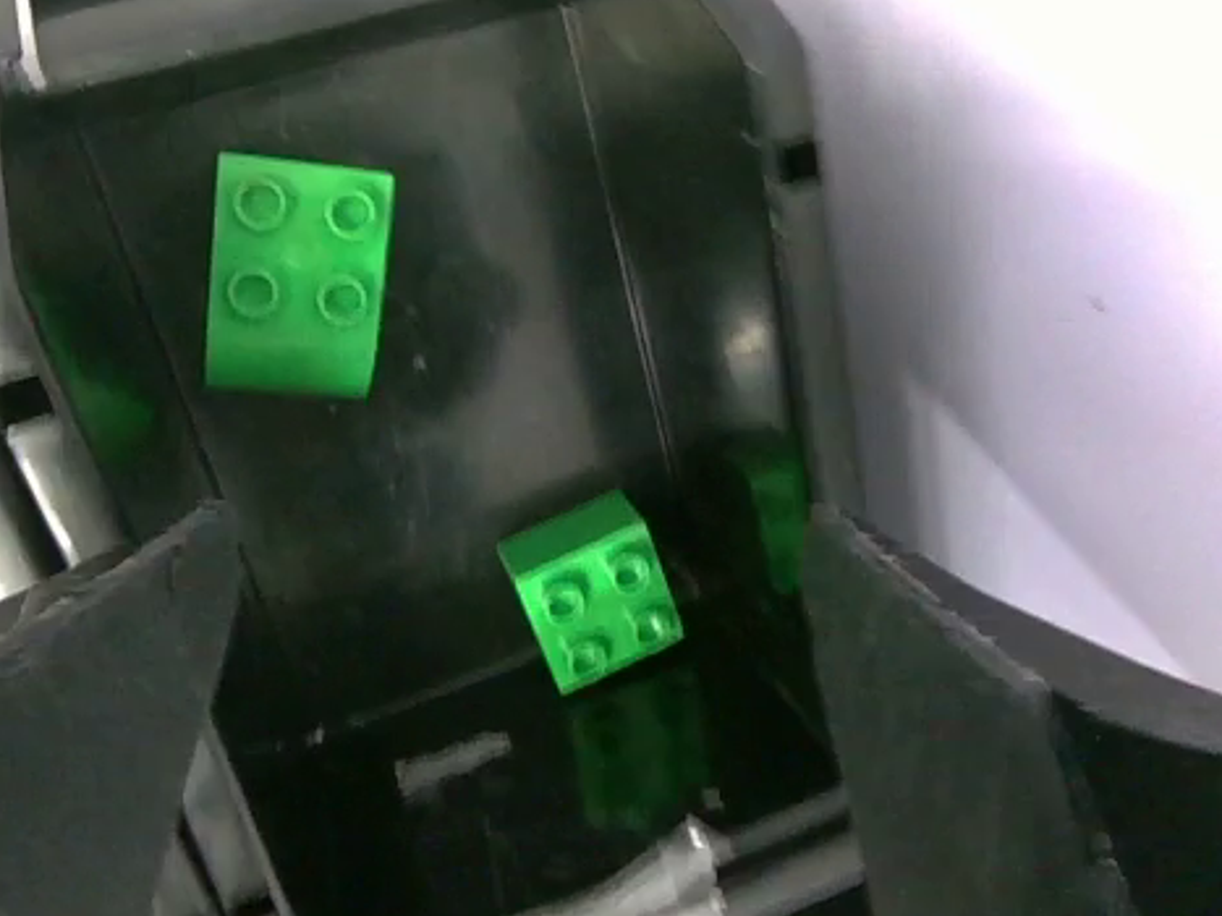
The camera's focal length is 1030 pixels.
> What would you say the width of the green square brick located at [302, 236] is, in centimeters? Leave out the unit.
3.2
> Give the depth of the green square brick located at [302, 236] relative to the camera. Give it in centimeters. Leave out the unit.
19.1
